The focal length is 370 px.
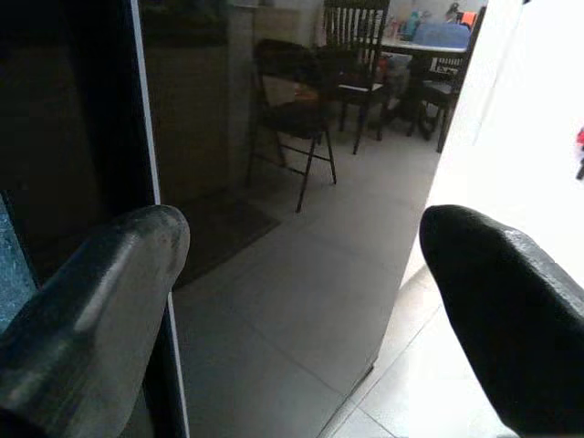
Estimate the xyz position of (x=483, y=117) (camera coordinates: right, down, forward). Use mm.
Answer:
(482, -243, 922)

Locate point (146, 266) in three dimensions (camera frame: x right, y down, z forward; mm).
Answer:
(-30, 11, 75)

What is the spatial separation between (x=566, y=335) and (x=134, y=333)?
7.4 centimetres

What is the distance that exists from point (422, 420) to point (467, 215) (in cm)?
94.3

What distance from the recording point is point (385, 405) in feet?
2.874

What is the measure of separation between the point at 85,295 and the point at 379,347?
0.943m

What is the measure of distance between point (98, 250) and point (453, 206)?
0.080m

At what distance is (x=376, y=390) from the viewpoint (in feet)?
2.960

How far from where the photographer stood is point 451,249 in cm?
8.7

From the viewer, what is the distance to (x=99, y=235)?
0.072m

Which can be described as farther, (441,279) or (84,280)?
(441,279)

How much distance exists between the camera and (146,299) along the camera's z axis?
0.075 m

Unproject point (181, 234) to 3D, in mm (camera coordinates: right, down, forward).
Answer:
(-29, 6, 97)

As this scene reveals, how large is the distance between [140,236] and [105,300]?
0.68 inches

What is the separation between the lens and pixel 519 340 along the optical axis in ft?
0.217

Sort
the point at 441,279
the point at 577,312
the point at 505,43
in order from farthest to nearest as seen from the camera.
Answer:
1. the point at 505,43
2. the point at 441,279
3. the point at 577,312

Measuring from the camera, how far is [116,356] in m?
0.063

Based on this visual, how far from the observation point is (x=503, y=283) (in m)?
0.071

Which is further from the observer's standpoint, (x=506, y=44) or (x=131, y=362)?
(x=506, y=44)

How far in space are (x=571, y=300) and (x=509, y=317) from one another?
11 millimetres

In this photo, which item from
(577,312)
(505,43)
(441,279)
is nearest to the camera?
(577,312)

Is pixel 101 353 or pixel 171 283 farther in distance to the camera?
pixel 171 283

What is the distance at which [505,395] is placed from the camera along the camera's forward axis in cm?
6.9
